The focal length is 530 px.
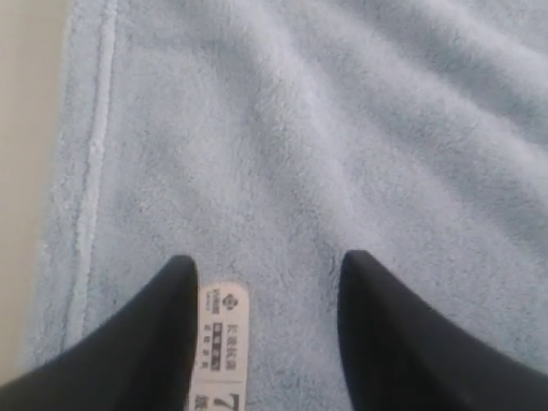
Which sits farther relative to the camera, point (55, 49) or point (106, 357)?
point (55, 49)

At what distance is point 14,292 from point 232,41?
154mm

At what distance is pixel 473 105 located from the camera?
0.26 meters

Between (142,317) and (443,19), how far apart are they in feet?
0.78

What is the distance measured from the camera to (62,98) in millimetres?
255

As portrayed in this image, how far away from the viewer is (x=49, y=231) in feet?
0.78

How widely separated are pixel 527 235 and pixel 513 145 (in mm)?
44

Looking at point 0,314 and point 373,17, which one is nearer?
point 0,314

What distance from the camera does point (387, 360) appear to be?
8.8 cm

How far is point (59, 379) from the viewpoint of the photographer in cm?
6.8

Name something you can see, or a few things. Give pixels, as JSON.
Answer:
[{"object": "white care tag", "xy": [218, 364]}]

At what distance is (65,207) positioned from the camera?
0.24 meters

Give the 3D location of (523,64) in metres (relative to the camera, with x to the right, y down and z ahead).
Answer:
(0.124, -0.070, 0.263)

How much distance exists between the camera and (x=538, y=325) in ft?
0.77

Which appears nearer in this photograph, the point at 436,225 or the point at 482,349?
the point at 482,349

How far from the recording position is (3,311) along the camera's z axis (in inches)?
9.11

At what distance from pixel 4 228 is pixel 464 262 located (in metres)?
0.21

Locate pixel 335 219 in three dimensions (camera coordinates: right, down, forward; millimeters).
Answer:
(28, 6, 238)
